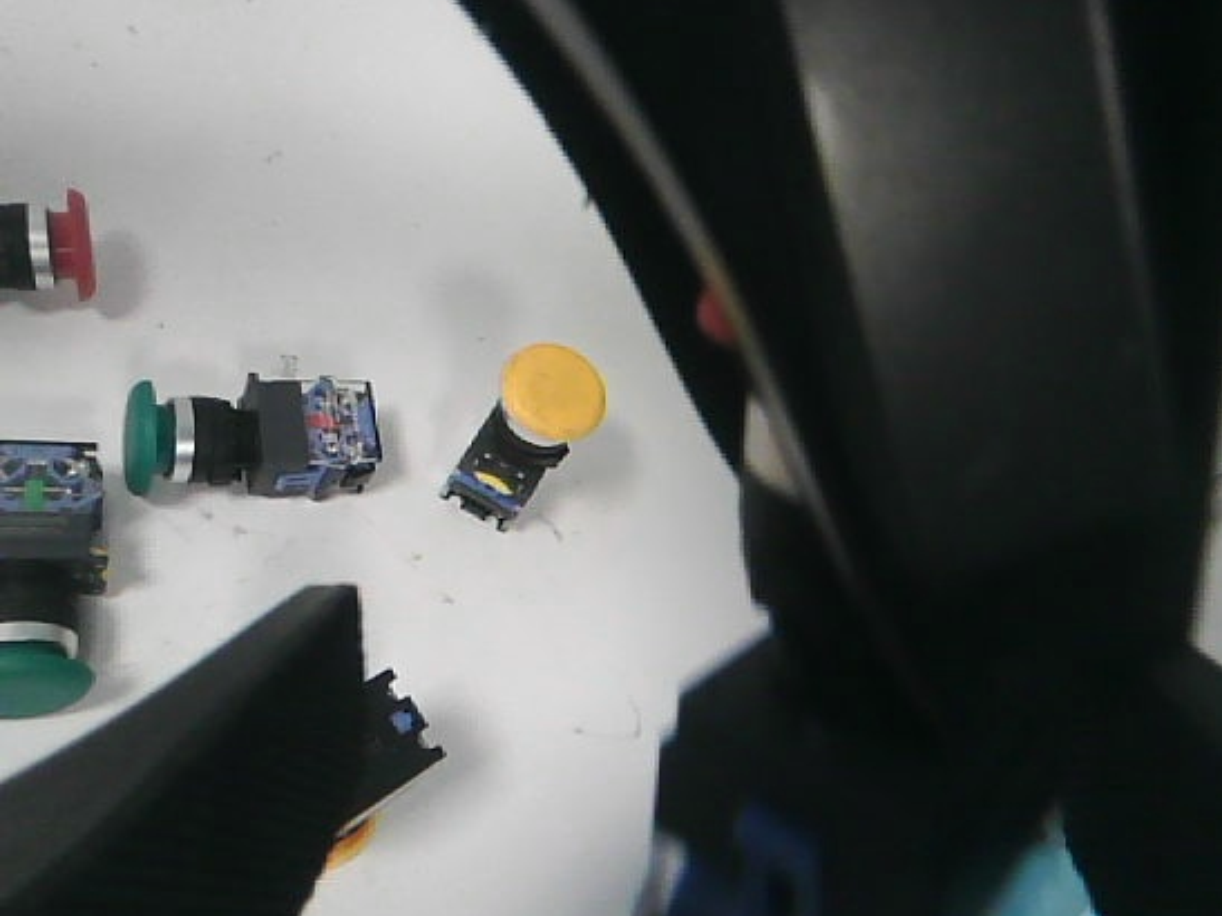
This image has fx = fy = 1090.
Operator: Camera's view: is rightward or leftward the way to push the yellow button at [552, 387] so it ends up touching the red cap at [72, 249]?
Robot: leftward
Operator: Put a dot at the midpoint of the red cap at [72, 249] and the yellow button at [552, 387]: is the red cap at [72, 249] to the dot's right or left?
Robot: left
